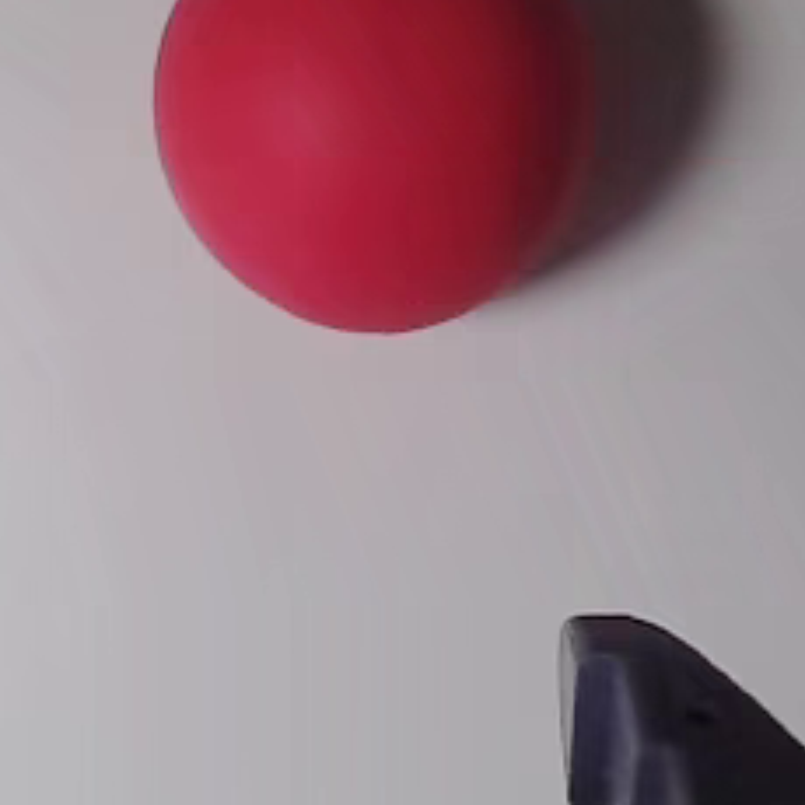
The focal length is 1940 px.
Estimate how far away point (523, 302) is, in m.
0.292
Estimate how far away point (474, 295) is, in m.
0.249
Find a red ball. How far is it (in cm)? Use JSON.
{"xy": [376, 61], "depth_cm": 23.0}
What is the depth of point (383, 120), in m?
0.230
